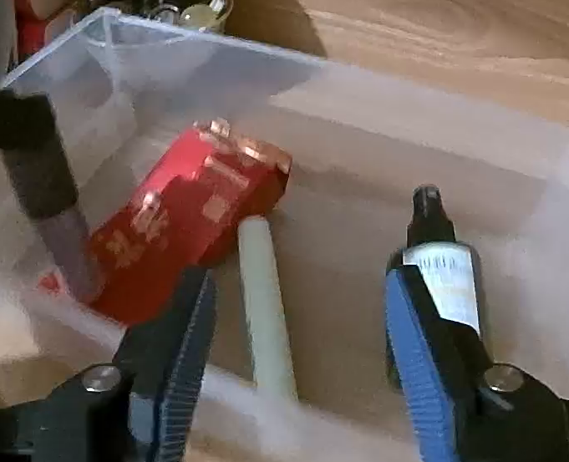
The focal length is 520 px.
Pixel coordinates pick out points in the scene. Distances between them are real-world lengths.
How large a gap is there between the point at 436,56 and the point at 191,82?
0.163 meters

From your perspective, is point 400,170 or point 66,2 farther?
point 66,2

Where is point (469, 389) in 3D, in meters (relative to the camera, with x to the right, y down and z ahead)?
(0.029, 0.026, 0.077)

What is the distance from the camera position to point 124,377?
80mm

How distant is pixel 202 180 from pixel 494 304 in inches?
5.92

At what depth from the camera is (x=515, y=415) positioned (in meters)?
0.070

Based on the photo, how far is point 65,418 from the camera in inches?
2.73

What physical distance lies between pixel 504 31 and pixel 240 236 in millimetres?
206

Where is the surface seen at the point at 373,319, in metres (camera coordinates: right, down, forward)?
(0.039, 0.040, 0.227)

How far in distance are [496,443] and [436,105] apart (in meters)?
0.180

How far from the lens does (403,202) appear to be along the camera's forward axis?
0.886 feet

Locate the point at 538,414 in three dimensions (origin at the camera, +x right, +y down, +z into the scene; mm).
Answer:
(38, 29, 69)

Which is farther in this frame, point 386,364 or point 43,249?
point 43,249

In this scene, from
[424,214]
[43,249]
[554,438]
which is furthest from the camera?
[43,249]

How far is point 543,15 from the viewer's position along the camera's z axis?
266 mm

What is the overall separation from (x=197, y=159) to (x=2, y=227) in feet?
0.343

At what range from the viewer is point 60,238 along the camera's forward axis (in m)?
0.194

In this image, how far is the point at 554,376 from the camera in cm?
14.6

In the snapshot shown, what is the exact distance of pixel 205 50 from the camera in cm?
24.4

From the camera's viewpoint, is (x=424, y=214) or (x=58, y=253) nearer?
(x=58, y=253)

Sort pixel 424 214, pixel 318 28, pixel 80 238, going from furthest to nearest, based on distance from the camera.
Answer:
pixel 318 28
pixel 424 214
pixel 80 238

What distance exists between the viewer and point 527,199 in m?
0.237

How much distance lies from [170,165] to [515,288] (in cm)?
17.9
